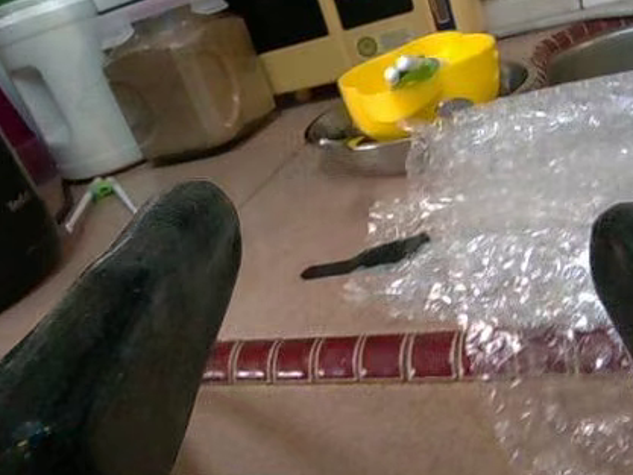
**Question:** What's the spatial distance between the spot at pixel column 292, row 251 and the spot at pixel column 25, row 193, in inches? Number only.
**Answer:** 8

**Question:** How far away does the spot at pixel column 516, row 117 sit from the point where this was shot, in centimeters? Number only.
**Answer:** 28

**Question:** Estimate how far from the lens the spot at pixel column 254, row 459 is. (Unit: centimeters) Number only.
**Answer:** 29

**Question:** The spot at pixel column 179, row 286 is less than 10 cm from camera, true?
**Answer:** yes

